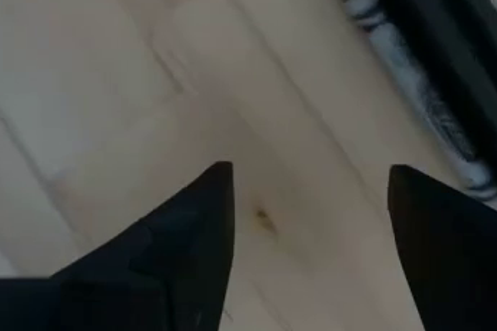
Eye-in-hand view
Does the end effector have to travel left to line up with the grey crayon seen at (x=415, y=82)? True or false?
False
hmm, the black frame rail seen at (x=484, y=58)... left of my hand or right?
Right
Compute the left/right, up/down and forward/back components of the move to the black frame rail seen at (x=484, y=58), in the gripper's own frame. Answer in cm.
Right by 4.5cm, up by 2.3cm and forward by 2.5cm
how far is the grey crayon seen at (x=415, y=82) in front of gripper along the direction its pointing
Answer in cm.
3.3cm
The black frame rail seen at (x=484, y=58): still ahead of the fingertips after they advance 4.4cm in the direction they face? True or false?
False
